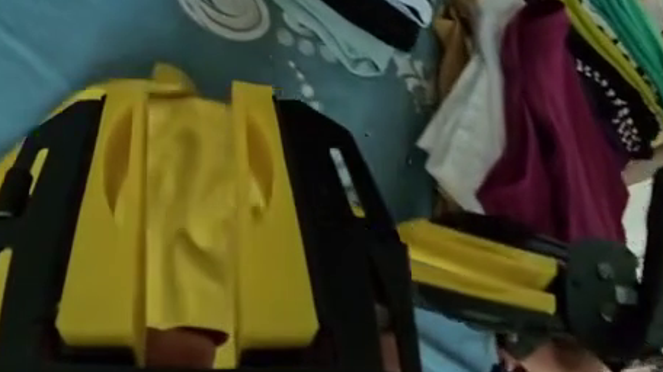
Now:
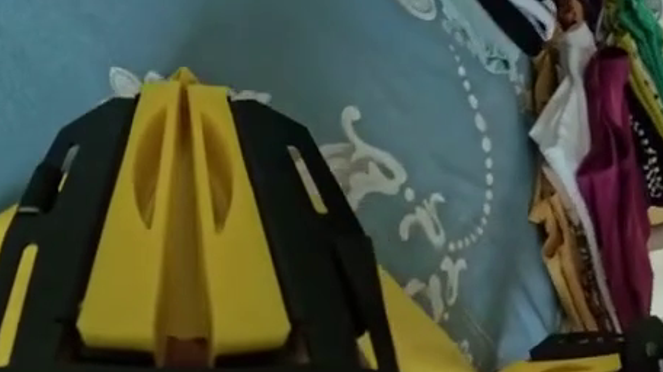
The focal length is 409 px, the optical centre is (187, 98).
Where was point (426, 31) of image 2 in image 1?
[256, 51]
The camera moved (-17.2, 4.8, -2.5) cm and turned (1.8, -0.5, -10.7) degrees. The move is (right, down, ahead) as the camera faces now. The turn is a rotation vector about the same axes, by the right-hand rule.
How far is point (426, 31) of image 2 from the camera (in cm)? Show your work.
In image 1: (256, 51)
Lens distortion: too large to triangulate
Estimated depth ≈ 34.8 cm
